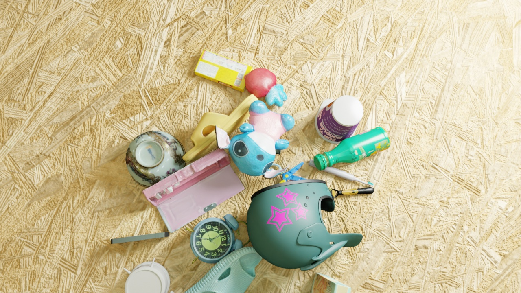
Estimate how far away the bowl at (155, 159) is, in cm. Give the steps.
Opposite edges: (128, 171), (180, 142)
Real size ~ 15.5 cm
Size in the image = sqrt((180 - 128)**2 + (171 - 142)**2) = 60 px
Focal length ~ 370 px
Depth = focal length * real size / size in the image = 370 * 15.5 / 60 = 95.6 cm
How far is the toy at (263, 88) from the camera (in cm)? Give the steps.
Opposite edges: (247, 73), (286, 99)
Real size ~ 13.2 cm
Size in the image = sqrt((286 - 247)**2 + (99 - 73)**2) = 47 px
Depth = focal length * real size / size in the image = 370 * 13.2 / 47 = 103.9 cm
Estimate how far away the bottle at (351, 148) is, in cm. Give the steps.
Opposite edges: (314, 164), (388, 136)
Real size ~ 21.6 cm
Size in the image = sqrt((388 - 314)**2 + (164 - 136)**2) = 79 px
Depth = focal length * real size / size in the image = 370 * 21.6 / 79 = 101.2 cm
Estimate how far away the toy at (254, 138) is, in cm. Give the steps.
Opposite edges: (236, 165), (291, 116)
Real size ~ 19.2 cm
Size in the image = sqrt((291 - 236)**2 + (165 - 116)**2) = 74 px
Depth = focal length * real size / size in the image = 370 * 19.2 / 74 = 96.0 cm
